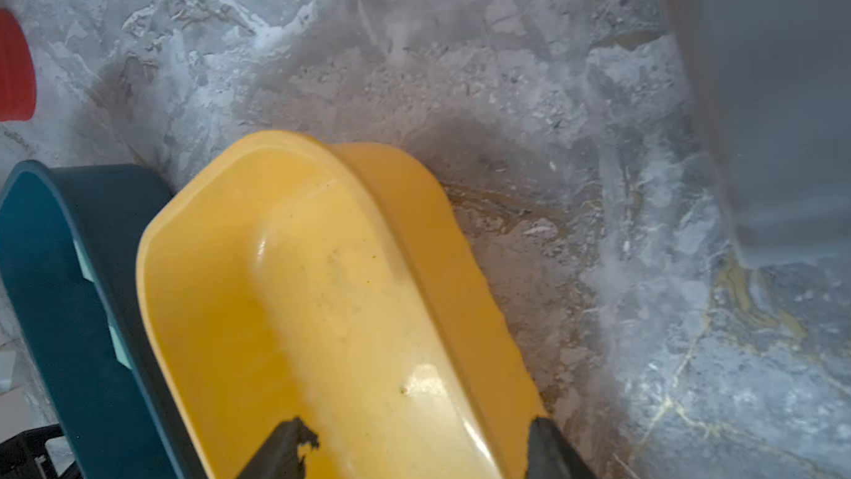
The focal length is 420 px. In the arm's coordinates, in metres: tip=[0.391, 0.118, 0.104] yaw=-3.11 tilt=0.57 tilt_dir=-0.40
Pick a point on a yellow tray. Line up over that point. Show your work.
Yellow tray: at (319, 304)
Spot straight below the gripper: (478, 376)
Error right in the picture ≈ -0.114 m
Error up in the picture ≈ -0.027 m, after correcting for the viewing angle (in raw pixels, the point is above the landing spot)
Picture right, in the arm's axes = (cos(yaw), sin(yaw)) = (cos(-3.11), sin(-3.11)) = (-1.000, -0.032)
Picture up, in the arm's axes = (-sin(yaw), cos(yaw)) = (0.032, -1.000)
Move = error right · picture right + error up · picture up = -0.114 · (-1.000, -0.032) + (-0.027) · (0.032, -1.000) = (0.113, 0.031) m
New position = tip + move = (0.391, 0.118) + (0.113, 0.031) = (0.504, 0.149) m
Length of the move = √(0.113² + 0.031²) = 0.117 m
Lined up already (within 0.02 m)? 0.117 ≥ 0.02, so no
